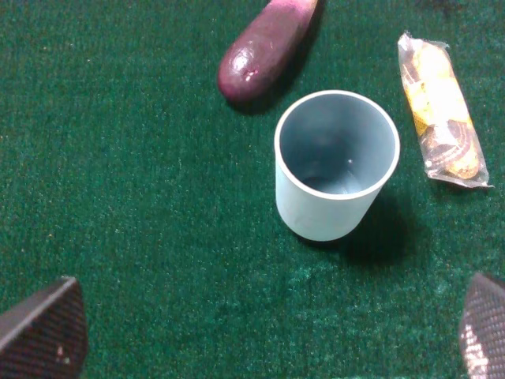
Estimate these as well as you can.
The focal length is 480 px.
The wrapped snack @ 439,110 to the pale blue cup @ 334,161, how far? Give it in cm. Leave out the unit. 8.9
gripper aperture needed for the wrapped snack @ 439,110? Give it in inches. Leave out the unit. 1.6
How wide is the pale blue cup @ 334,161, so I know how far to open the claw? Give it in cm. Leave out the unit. 7.0
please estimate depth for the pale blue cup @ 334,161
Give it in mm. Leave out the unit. 365
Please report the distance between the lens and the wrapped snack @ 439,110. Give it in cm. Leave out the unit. 36.9
